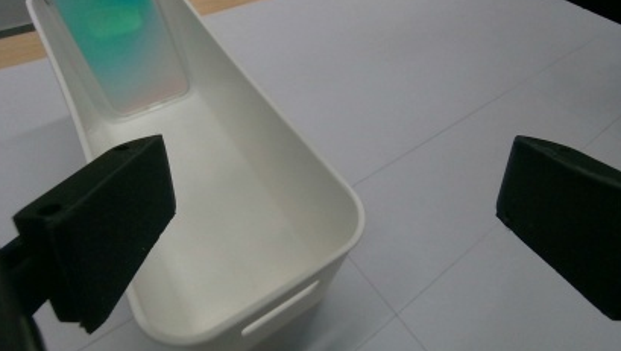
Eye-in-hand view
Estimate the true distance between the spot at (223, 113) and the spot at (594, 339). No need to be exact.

31 centimetres

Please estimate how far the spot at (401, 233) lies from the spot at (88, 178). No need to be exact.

22 centimetres

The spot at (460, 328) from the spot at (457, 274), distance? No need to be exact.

4 centimetres

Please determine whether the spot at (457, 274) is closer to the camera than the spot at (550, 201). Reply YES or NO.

NO

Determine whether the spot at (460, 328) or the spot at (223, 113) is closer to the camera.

the spot at (460, 328)

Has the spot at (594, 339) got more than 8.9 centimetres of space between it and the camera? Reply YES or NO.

YES

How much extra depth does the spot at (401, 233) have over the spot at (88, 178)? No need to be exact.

18 centimetres

